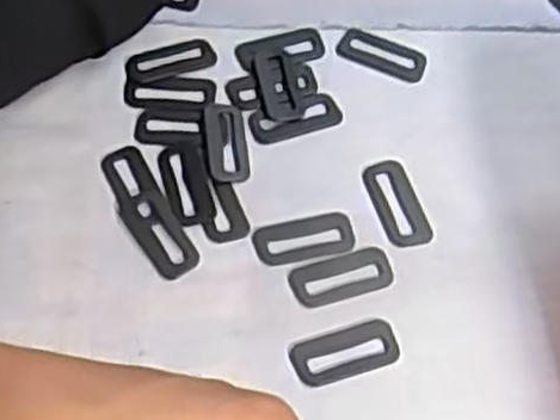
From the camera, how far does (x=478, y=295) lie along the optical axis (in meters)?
0.54

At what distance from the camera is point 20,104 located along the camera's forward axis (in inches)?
22.75

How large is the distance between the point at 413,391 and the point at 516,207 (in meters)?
0.14

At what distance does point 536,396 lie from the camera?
1.677 feet

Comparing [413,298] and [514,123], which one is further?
[514,123]

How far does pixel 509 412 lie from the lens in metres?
0.50

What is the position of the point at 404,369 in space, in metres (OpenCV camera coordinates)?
(0.068, 0.089, 0.510)

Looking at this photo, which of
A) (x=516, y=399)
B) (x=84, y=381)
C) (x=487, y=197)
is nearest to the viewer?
(x=84, y=381)

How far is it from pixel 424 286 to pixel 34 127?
0.27 metres

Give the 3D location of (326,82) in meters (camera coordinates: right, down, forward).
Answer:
(0.031, -0.086, 0.614)

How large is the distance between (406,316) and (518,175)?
13.0 centimetres

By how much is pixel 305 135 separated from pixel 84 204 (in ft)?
0.49

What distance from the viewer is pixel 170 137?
575 millimetres

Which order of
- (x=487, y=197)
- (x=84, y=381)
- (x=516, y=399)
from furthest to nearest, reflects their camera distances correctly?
(x=487, y=197) → (x=516, y=399) → (x=84, y=381)

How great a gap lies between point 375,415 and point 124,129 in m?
0.24

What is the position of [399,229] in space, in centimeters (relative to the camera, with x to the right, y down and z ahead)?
(7.2, 1.2, 55.8)

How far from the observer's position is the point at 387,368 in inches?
20.05

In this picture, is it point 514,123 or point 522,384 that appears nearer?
point 522,384

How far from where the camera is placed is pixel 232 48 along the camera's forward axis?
24.47 inches

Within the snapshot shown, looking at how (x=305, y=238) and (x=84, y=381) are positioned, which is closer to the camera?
(x=84, y=381)

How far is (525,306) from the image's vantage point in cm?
54.1

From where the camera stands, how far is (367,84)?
0.62 m

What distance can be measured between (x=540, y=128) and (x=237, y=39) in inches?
8.27
